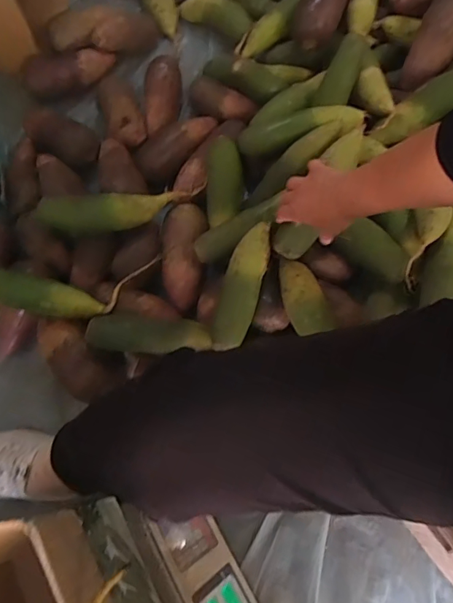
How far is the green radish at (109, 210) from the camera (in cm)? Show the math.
Edge pixels: (35, 208), (194, 196)
Actual size: about 24.4 cm
Apparent size = sqrt((194 - 35)^2 + (208 - 196)^2) = 159 px
Focal length: about 460 px
Depth = focal length * actual size / apparent size = 460 * 24.4 / 159 = 70.6 cm
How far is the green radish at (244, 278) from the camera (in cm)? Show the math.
Edge pixels: (259, 223), (224, 350)
Actual size: about 18.7 cm
Apparent size = sqrt((259 - 224)^2 + (350 - 223)^2) = 132 px
Depth = focal length * actual size / apparent size = 460 * 18.7 / 132 = 65.2 cm
